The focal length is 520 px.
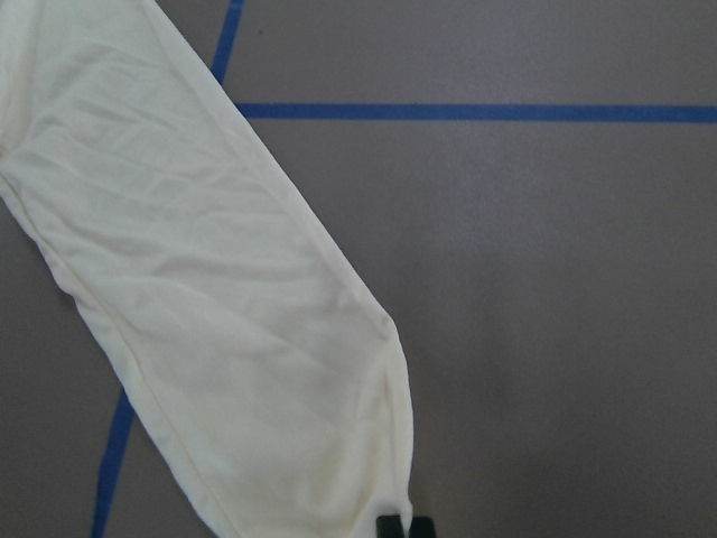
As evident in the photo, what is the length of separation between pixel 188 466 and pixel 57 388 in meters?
0.079

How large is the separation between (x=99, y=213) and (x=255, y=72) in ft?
0.389

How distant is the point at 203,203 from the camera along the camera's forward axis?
0.273 metres

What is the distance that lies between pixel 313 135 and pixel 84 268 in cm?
13.8

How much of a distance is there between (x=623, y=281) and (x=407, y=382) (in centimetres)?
10.6

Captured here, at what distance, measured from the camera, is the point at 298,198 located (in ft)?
0.874

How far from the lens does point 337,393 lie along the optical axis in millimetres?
227

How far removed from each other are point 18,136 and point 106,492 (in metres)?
0.217

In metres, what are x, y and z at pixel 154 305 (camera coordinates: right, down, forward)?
(-0.101, 0.019, 0.254)

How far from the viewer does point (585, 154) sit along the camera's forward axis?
0.834 ft

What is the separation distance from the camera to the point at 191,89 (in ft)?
0.995

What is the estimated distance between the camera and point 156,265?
0.263 metres

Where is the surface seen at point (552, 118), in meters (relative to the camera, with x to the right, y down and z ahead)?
(0.098, -0.076, 0.264)

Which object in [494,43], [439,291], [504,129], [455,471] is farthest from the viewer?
[494,43]

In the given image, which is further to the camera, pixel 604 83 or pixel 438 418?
pixel 604 83

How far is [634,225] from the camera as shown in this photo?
9.37 inches

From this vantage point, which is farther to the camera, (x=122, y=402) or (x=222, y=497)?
(x=122, y=402)

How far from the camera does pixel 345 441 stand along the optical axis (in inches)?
8.60

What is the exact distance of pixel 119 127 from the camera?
0.983ft

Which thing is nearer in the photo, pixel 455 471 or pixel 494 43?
pixel 455 471

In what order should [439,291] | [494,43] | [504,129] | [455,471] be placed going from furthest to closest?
1. [494,43]
2. [504,129]
3. [439,291]
4. [455,471]

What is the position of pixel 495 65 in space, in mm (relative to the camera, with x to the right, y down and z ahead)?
(74, -109, 281)
